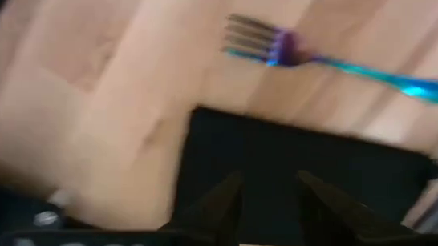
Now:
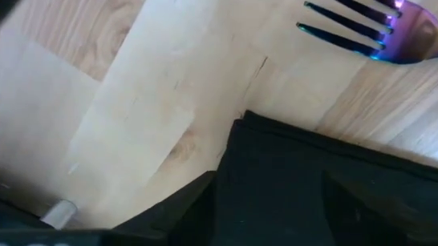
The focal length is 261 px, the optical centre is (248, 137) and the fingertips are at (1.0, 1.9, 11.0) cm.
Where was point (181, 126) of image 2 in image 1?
[152, 118]
